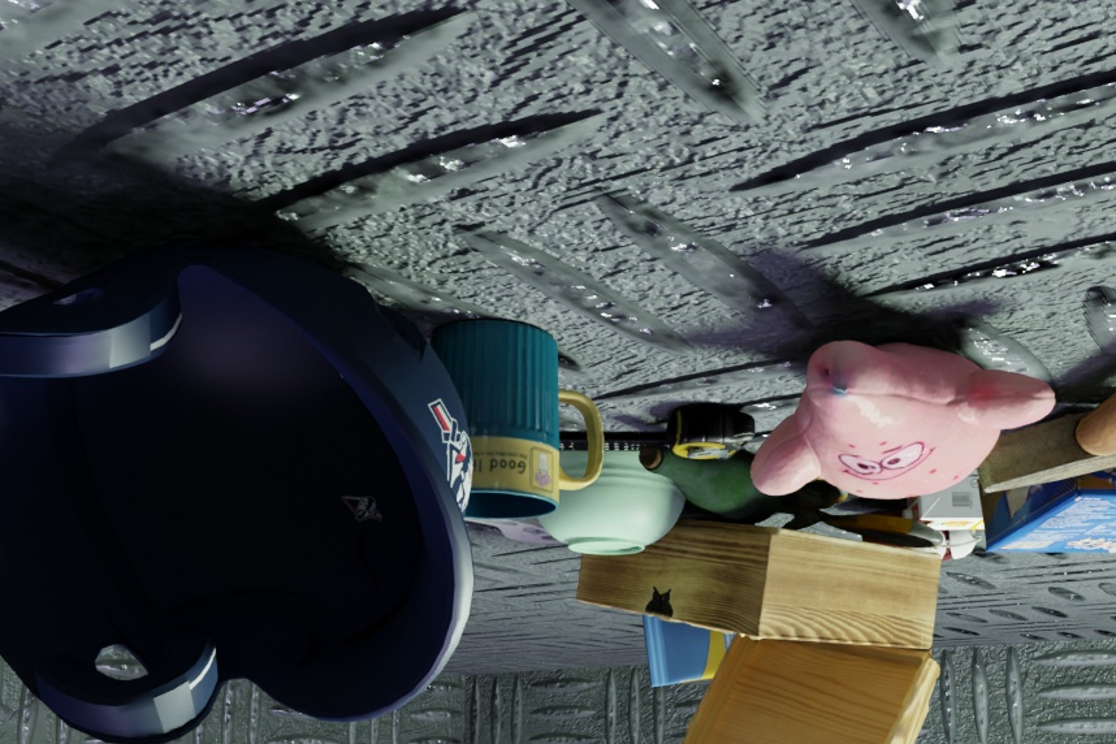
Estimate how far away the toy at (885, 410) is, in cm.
73.0
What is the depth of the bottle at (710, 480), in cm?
97.9
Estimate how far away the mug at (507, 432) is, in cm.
73.5
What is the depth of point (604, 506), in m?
1.01
